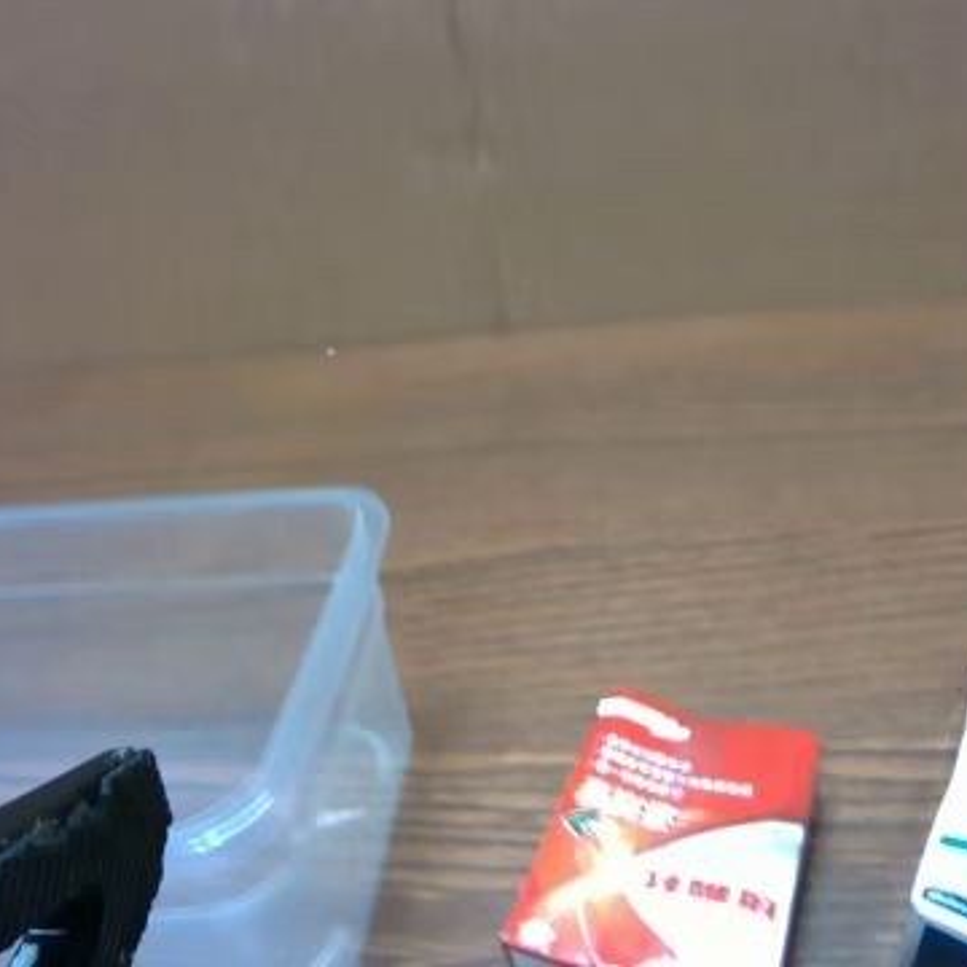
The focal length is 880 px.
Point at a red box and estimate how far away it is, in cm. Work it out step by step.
Location: (667, 863)
Edge pixels: (552, 825), (799, 873)
Span in the image = √((799 − 552)² + (873 − 825)²) = 252 px
Physical span ≈ 6.8 cm
Depth = focal length × physical span / span in the image = 880 × 6.8 / 252 = 23.7 cm
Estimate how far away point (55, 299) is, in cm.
63.4
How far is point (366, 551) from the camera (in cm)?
25.6
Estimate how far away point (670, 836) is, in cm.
24.3
